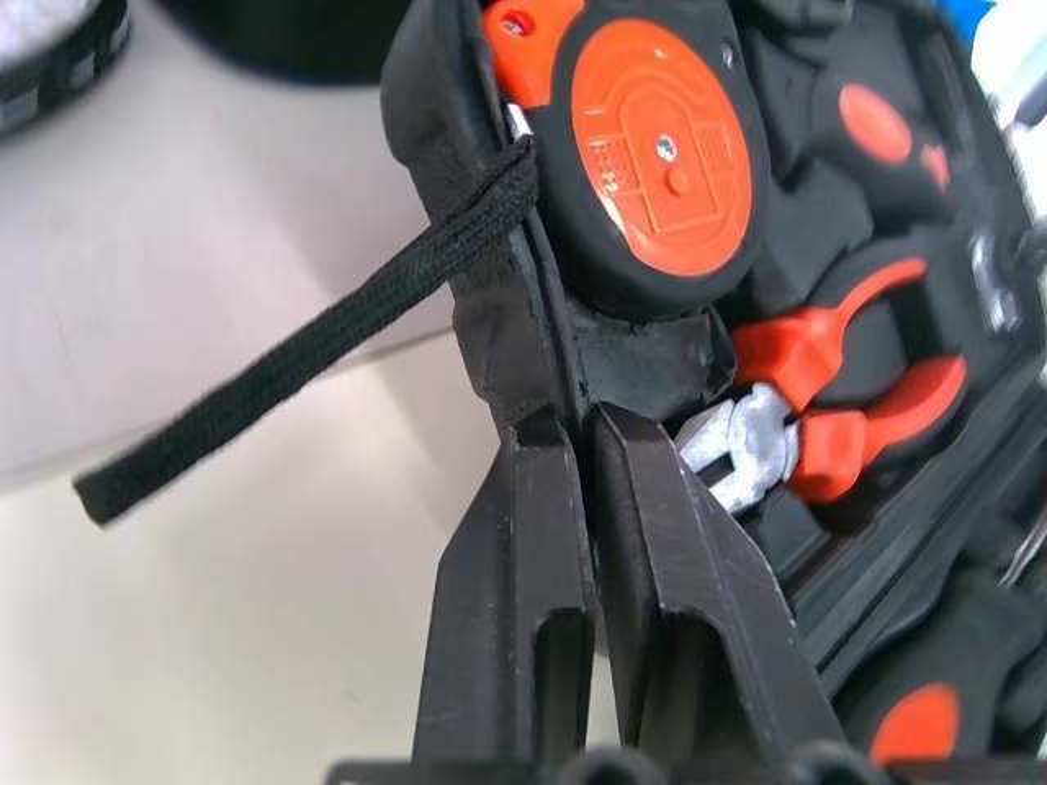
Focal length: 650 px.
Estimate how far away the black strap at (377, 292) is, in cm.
8.3
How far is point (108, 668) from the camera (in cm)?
11.2
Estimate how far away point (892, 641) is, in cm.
13.1
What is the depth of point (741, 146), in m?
0.122
